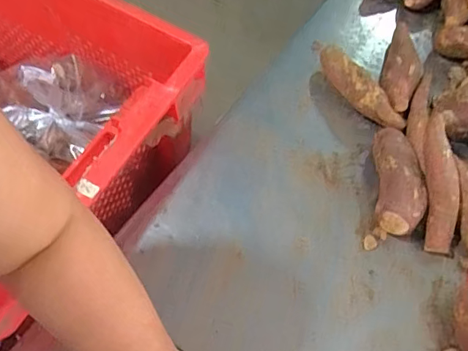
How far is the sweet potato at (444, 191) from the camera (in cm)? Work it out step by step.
Endpoints: (441, 113), (440, 254)
Physical size: about 16.8 cm
Size in the image = sqrt((441 - 440)^2 + (254 - 113)^2) = 141 px
Focal length: about 470 px
Depth = focal length * physical size / size in the image = 470 * 16.8 / 141 = 56.0 cm
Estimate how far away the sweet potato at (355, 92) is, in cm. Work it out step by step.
Endpoints: (316, 46), (401, 130)
Physical size: about 16.3 cm
Size in the image = sqrt((401 - 316)^2 + (130 - 46)^2) = 120 px
Depth = focal length * physical size / size in the image = 470 * 16.3 / 120 = 63.8 cm
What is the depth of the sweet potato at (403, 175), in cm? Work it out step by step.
Endpoints: (398, 130), (401, 237)
Physical size: about 13.3 cm
Size in the image = sqrt((401 - 398)^2 + (237 - 130)^2) = 107 px
Depth = focal length * physical size / size in the image = 470 * 13.3 / 107 = 58.4 cm
